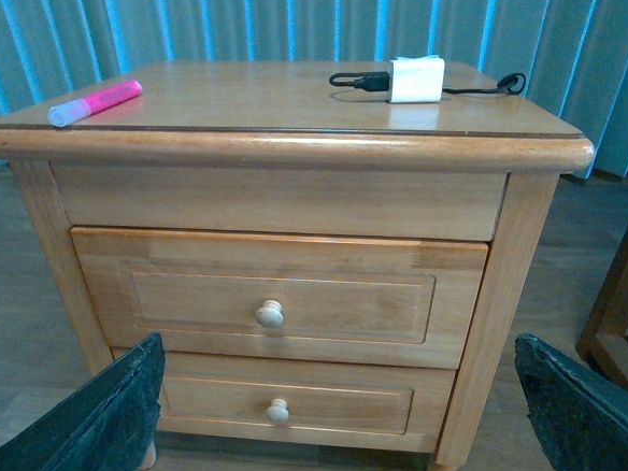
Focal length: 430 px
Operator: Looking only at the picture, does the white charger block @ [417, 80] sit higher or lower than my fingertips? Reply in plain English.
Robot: The white charger block @ [417, 80] is higher in the picture.
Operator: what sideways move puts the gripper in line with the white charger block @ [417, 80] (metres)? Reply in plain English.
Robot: The lateral move that lines the hand up with the white charger block @ [417, 80] is 0.097 metres to the right.
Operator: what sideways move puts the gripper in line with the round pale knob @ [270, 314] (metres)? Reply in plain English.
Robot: The lateral move that lines the hand up with the round pale knob @ [270, 314] is 0.034 metres to the left.
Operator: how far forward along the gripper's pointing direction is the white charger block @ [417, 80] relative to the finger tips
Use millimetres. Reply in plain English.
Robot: Projected onto the approach axis, the distance from the fingertips to the white charger block @ [417, 80] comes to 325 millimetres.
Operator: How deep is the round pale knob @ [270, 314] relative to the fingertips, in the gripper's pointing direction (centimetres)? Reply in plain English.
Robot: Counting only the direction the gripper points, the round pale knob @ [270, 314] is ahead of the jaw tips by 23.3 centimetres.
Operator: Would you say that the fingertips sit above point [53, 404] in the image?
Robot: Yes.
